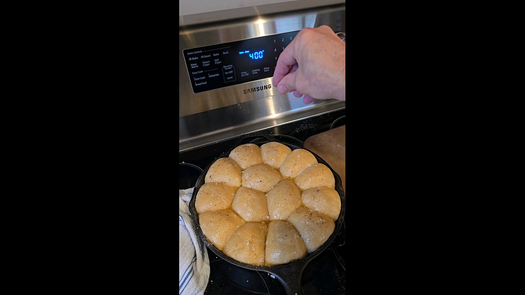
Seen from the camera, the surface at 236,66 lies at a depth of 0.888 meters.
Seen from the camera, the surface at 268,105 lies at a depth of 1.046 meters.
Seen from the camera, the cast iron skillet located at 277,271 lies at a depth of 0.634 meters.
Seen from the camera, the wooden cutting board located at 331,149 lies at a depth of 0.970 meters.
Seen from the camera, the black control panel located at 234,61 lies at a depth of 0.879 meters.
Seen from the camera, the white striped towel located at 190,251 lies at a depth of 0.705 meters.
